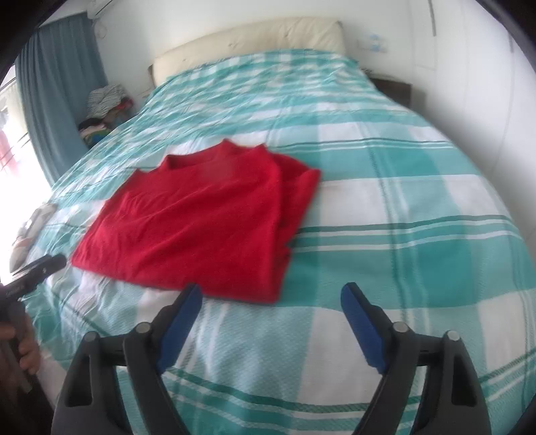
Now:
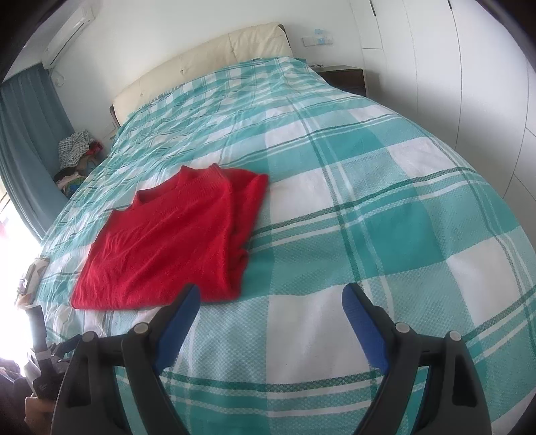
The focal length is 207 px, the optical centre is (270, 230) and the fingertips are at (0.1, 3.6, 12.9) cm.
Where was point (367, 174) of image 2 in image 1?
[422, 199]
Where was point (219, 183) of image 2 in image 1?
[265, 167]
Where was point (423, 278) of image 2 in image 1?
[457, 317]
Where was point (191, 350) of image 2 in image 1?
[212, 351]
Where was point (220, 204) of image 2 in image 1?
[266, 190]
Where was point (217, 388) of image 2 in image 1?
[238, 399]
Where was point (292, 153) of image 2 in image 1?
[347, 155]
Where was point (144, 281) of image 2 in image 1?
[164, 258]
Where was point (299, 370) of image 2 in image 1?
[335, 392]
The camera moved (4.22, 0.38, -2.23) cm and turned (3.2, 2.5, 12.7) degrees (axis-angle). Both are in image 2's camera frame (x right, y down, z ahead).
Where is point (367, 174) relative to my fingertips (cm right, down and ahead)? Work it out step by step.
Match in image 1: (422, 199)
Lens distortion: too large to triangulate
Depth by eye ≈ 22.5 cm
Right of the camera ≈ 11.8 cm
Down from the camera ≈ -6.8 cm
Offset = (right, down, depth) - fingertips = (11.8, -6.8, 22.5) - (0.1, 3.6, 12.9) = (11.7, -10.4, 9.6) cm
Between the fingers? no
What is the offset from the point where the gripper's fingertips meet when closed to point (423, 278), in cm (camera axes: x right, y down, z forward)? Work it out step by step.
Match in image 1: (457, 317)
Lens distortion: too large to triangulate
Depth by eye ≈ 13.7 cm
Right of the camera ≈ 13.2 cm
Down from the camera ≈ 4.1 cm
Offset = (right, down, depth) - fingertips = (13.2, 4.1, 13.7) - (0.1, 3.6, 12.9) = (13.1, 0.5, 0.8) cm
Between the fingers? no
